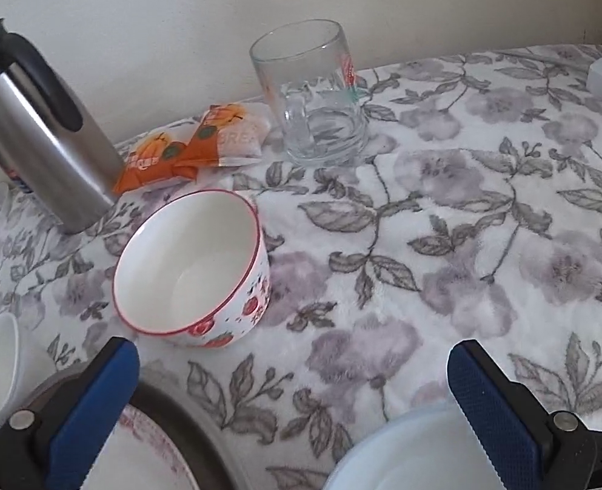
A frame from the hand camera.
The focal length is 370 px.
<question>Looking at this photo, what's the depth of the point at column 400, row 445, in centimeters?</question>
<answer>Approximately 15.1 cm.</answer>
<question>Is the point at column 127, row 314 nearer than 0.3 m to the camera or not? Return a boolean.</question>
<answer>True</answer>
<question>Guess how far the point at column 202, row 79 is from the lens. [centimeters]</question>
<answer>Approximately 46.4 cm.</answer>
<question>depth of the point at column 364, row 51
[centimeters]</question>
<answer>Approximately 43.3 cm.</answer>
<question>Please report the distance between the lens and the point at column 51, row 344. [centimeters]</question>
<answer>Approximately 30.4 cm.</answer>
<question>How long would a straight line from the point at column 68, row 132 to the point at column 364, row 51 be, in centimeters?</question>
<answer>Approximately 37.5 cm.</answer>
